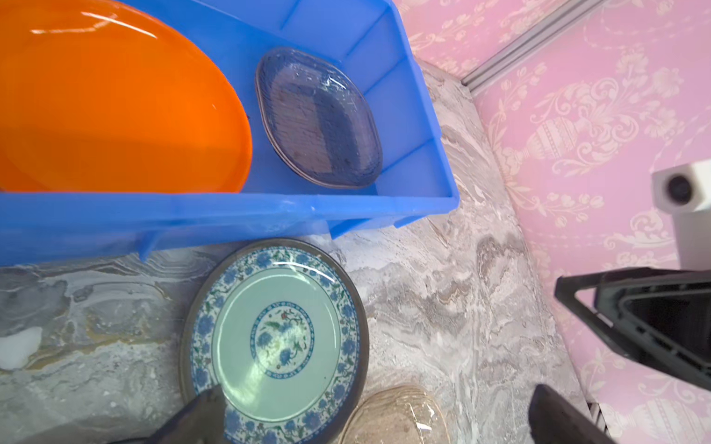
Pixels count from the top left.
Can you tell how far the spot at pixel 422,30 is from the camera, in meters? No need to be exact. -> 0.57 meters
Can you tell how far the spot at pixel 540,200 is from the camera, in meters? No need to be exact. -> 0.69 meters
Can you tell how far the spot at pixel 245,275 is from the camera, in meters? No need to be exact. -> 0.25 meters
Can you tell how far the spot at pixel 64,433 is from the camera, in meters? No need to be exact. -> 0.17 meters
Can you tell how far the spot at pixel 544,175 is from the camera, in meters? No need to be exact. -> 0.68 meters
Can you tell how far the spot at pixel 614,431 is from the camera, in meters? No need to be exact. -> 0.61 meters
